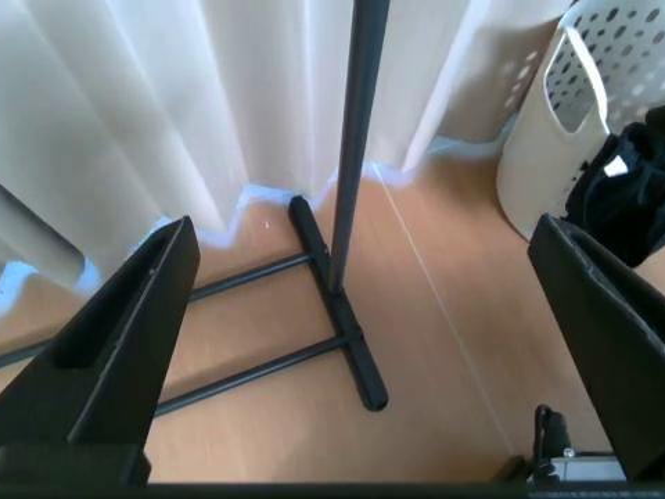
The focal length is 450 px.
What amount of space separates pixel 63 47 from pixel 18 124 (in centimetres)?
9.8

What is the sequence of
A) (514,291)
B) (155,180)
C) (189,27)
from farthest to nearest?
(514,291) > (155,180) > (189,27)

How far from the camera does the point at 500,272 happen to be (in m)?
0.855

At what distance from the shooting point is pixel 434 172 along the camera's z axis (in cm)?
94.6

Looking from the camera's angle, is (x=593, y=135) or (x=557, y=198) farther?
(x=557, y=198)

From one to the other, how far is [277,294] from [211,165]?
260 mm

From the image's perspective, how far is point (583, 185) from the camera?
1.852 ft

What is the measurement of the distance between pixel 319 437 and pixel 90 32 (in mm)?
623

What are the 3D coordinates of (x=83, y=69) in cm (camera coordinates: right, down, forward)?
(-27.2, -19.6, 49.2)

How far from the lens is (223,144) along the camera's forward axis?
2.329 feet

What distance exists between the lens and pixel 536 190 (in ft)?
2.447

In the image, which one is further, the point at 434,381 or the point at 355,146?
the point at 434,381

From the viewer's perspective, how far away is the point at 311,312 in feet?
2.647

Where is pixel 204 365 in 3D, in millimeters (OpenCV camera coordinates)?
(-217, 194, 762)

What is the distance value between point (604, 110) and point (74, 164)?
66.5 cm

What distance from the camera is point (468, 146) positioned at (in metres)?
0.961

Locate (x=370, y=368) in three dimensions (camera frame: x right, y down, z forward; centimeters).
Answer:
(6.1, 19.4, 74.3)

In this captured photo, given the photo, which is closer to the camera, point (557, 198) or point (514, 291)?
point (557, 198)

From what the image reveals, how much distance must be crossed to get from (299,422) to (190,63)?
55.1cm

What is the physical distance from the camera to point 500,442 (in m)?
0.731

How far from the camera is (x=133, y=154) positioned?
639 millimetres

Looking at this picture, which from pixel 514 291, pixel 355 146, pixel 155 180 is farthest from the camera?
pixel 514 291

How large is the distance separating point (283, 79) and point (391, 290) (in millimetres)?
419
